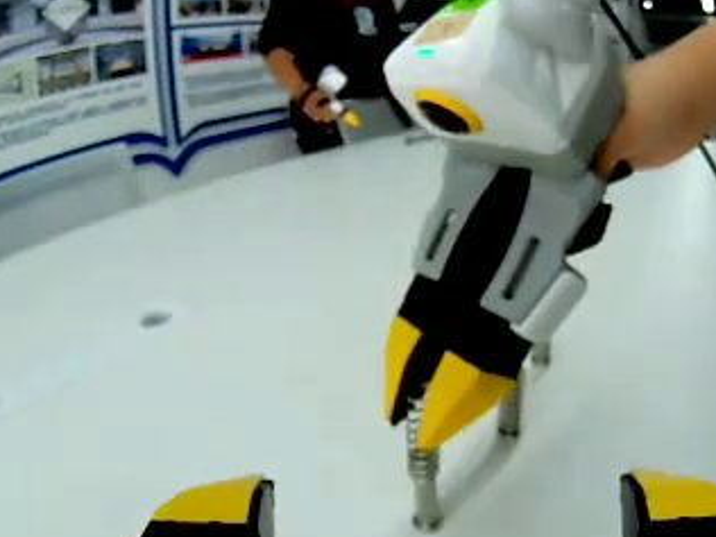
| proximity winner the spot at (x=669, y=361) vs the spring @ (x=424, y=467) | the spring @ (x=424, y=467) |
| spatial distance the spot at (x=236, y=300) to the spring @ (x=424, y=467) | 365 millimetres |
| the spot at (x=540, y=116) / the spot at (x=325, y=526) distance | 237 millimetres |
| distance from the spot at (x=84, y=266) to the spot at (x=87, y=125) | 1526 millimetres |
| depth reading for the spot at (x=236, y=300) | 535 millimetres |
